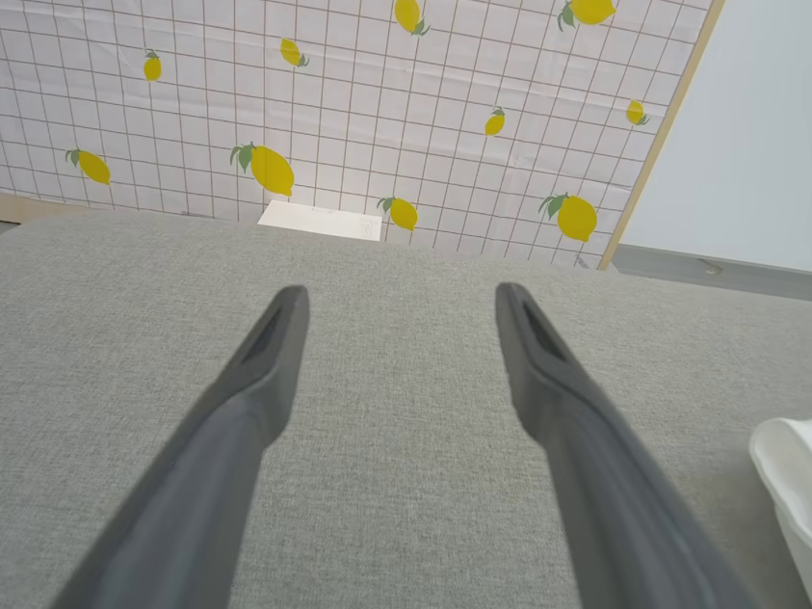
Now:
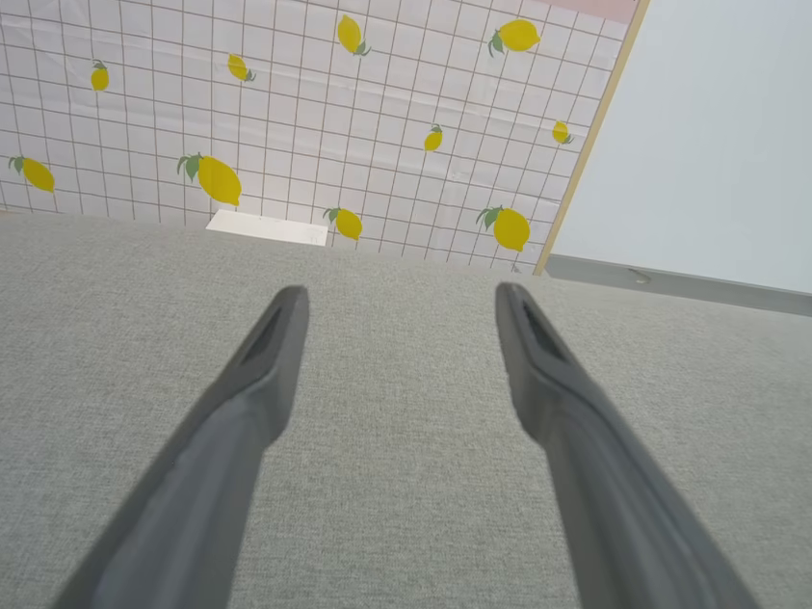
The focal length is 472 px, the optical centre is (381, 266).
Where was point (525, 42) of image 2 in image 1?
[599, 15]
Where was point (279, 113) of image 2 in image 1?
[333, 99]
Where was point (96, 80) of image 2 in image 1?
[149, 70]
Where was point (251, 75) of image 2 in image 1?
[305, 60]
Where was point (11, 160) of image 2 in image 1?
[67, 153]
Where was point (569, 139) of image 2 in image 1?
[644, 119]
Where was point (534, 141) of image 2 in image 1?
[605, 122]
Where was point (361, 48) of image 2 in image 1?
[420, 27]
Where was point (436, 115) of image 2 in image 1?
[499, 96]
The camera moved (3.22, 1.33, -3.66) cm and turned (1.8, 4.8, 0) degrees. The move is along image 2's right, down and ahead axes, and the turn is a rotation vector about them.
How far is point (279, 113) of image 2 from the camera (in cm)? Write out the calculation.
In image 1: (333, 99)
Lens distortion: small
With the camera's turn undone = (333, 99) rotated by (-1.8, -4.8, 0) degrees = (293, 114)
Parallax in x = 293 - 279 = 14 px
Pixels from centre = 293 - 381 = -88 px
Depth = (focal length * move right - pixels from centre * move ahead) / parallax = (472 * 3.22 - (-88) * (-3.66)) / 14 = (1519.84 - 322.08) / 14 = 1197.76 / 14 = 85.6 cm
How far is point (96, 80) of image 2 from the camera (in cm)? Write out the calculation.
In image 1: (149, 70)
Lens distortion: small
With the camera's turn undone = (149, 70) rotated by (-1.8, -4.8, 0) degrees = (101, 79)
Parallax in x = 101 - 96 = 5 px, too small to triangulate
Depth: about 81.3 cm
